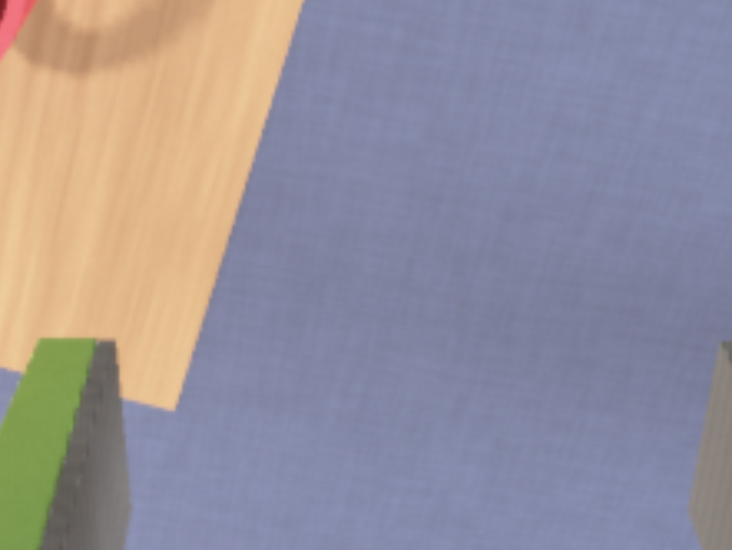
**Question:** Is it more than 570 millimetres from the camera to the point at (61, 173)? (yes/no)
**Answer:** No.

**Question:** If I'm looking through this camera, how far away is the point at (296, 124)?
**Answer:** 328 millimetres.

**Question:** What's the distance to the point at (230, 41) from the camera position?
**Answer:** 316 millimetres.

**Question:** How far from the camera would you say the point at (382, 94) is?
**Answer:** 325 millimetres.

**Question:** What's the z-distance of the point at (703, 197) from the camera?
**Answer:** 342 millimetres.

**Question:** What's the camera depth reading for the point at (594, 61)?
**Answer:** 322 millimetres.

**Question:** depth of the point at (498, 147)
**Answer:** 333 millimetres.

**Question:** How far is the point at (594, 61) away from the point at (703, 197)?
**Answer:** 50 millimetres.

